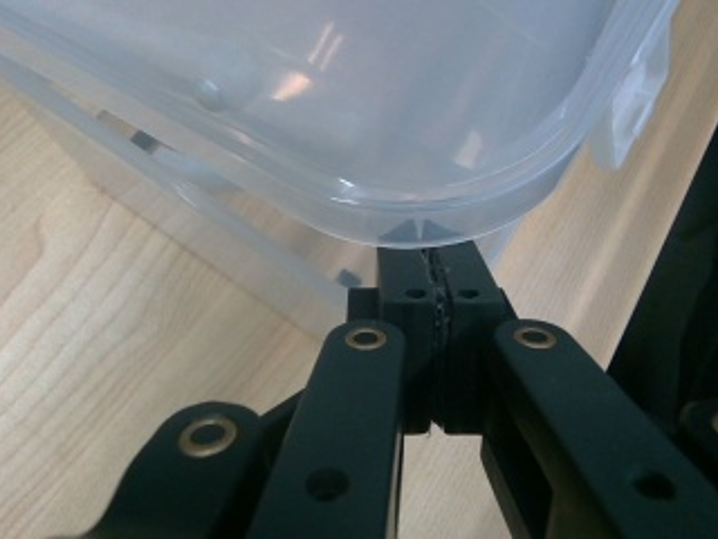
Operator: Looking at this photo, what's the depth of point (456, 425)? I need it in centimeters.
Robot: 8.7 cm from the camera.
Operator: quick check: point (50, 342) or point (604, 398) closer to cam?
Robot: It's point (604, 398).
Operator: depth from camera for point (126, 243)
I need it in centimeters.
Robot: Estimated at 22.5 cm.
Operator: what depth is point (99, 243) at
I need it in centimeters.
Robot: Approximately 22.3 cm.
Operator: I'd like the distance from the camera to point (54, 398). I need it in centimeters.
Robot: 20.3 cm, roughly.
